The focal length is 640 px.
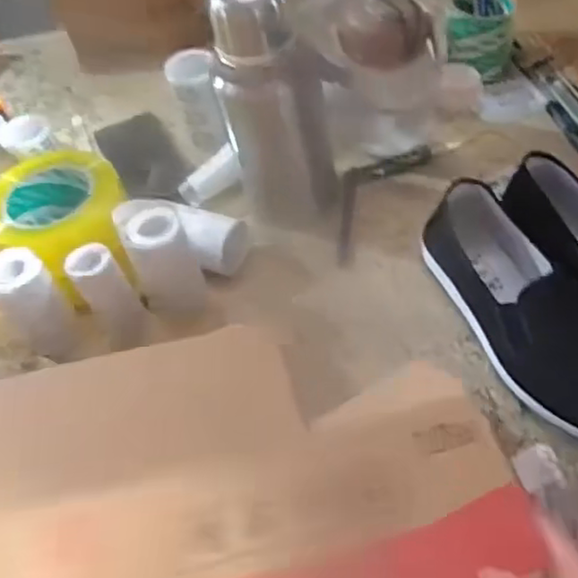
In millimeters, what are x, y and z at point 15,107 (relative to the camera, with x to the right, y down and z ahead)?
(-369, -252, 927)

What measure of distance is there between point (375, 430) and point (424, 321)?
0.17 meters

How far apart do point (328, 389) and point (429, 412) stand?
0.426 feet

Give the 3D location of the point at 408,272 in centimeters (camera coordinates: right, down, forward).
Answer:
(11.9, -1.6, 62.5)

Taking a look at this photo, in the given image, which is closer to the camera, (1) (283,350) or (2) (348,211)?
(1) (283,350)

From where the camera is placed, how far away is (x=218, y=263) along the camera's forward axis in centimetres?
62.8

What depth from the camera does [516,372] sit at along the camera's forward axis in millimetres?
515

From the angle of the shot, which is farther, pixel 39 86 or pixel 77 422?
pixel 39 86

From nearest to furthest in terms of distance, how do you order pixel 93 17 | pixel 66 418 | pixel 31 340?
pixel 66 418 → pixel 31 340 → pixel 93 17

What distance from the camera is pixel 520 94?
77.8cm

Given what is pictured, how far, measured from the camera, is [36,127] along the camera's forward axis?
2.349 ft

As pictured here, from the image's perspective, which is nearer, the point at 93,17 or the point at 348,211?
the point at 348,211

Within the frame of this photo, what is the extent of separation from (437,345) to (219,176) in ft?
1.00

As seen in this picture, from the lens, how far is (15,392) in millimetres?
490

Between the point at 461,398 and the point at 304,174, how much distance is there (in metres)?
0.28

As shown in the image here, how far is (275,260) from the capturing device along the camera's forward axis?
25.76 inches

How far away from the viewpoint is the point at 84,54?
0.94 m

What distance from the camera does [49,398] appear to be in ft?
1.64

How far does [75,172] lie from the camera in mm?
678

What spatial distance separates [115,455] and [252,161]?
0.970ft

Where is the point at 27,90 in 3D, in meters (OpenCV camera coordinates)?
(-0.369, -0.286, 0.966)

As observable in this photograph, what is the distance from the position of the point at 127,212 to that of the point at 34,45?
717 millimetres

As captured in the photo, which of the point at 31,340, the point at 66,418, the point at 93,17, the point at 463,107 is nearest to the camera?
the point at 66,418
